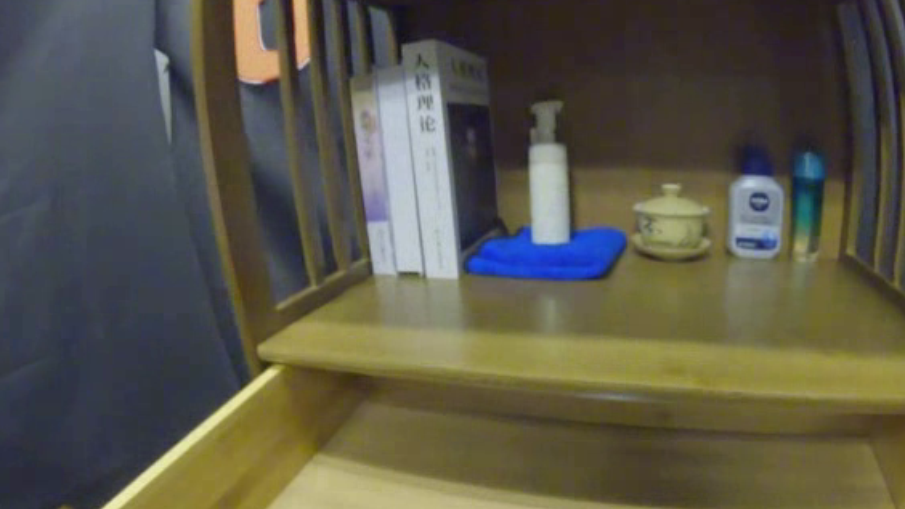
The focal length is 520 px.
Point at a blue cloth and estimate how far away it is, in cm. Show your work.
Location: (506, 259)
Edge pixels: (474, 254), (620, 254)
Apparent size = 620 - 474 = 146 px
Physical size ~ 14.4 cm
Distance = focal length * physical size / apparent size = 520 * 14.4 / 146 = 51.3 cm
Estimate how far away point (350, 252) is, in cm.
51.2
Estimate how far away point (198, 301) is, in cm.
113.5
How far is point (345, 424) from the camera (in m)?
0.472
